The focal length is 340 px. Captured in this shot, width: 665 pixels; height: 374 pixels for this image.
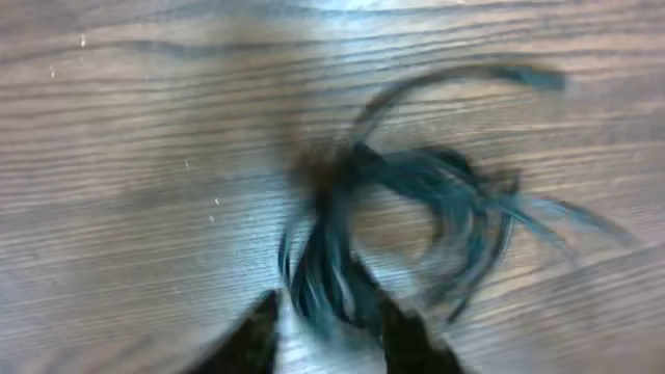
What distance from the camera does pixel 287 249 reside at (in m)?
0.188

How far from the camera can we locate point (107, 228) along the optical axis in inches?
6.77

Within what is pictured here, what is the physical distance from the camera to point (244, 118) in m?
0.160

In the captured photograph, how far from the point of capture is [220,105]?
15.6cm

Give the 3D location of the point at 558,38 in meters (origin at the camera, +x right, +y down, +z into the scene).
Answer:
(0.109, -0.072, 0.162)

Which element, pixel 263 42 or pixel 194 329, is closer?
pixel 263 42

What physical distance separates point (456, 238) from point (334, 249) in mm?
73

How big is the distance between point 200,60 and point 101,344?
177 millimetres

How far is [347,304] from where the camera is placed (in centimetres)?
20.4

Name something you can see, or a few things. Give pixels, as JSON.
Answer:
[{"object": "cables", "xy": [426, 187]}]

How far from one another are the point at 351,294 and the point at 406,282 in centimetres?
3.5

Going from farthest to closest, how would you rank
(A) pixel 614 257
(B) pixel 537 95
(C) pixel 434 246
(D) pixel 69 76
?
(A) pixel 614 257 > (C) pixel 434 246 > (B) pixel 537 95 > (D) pixel 69 76

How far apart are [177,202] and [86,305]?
0.086m

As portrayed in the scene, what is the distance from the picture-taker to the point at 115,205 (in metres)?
0.168

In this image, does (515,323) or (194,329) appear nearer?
(194,329)

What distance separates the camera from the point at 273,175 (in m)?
0.172

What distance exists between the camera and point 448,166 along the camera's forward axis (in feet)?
0.590

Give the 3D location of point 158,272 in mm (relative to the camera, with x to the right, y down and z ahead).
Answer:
(-97, 47, 185)
